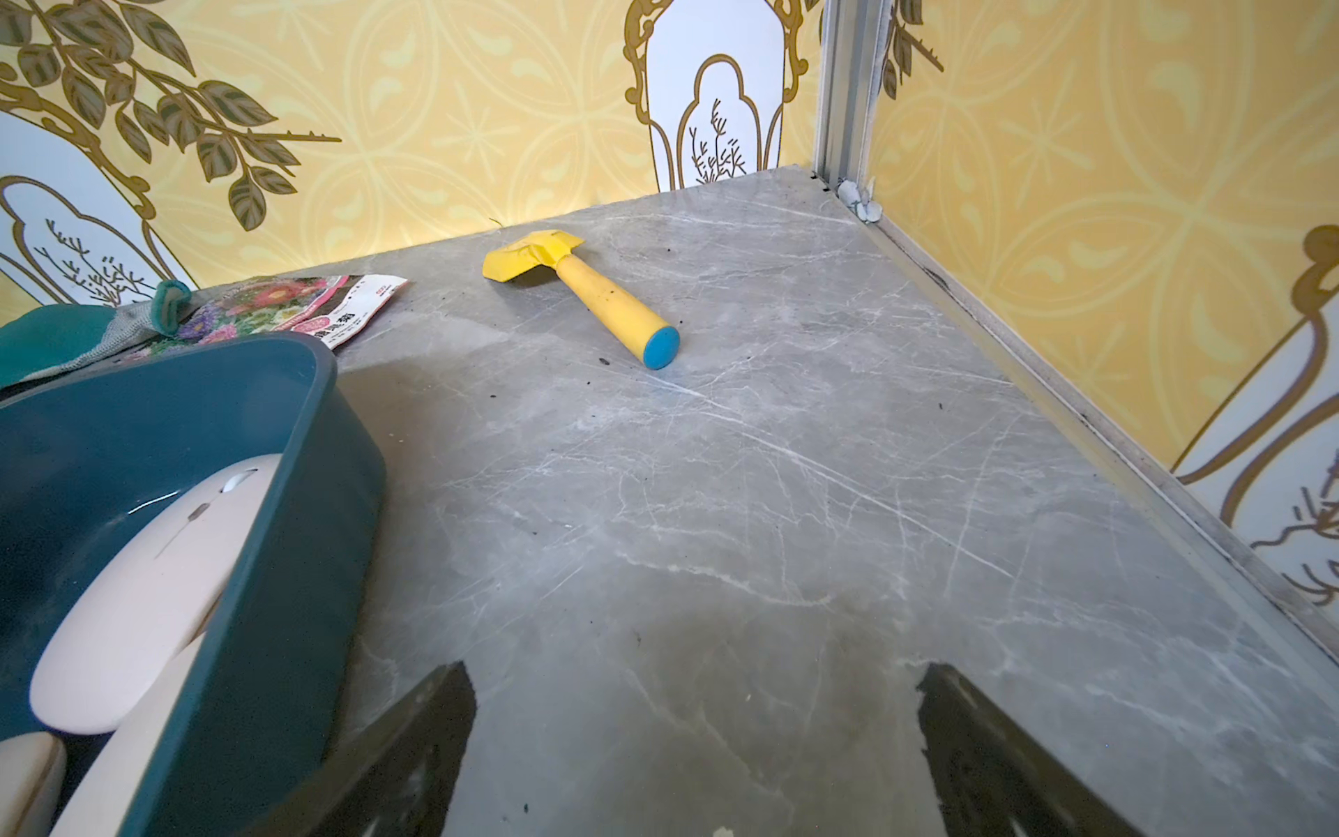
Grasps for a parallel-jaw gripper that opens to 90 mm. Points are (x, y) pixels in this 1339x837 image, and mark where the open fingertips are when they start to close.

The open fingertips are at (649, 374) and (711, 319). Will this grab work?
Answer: No

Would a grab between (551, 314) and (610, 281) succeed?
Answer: Yes

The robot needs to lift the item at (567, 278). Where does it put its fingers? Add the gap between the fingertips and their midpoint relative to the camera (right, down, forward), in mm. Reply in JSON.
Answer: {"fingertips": [[545, 317], [608, 275]], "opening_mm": 57, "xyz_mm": [-66, -78, 318]}

